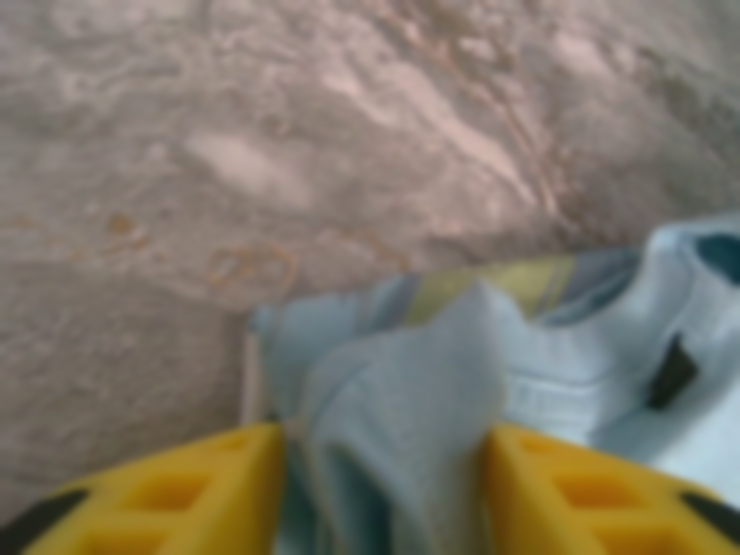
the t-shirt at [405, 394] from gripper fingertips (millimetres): 19
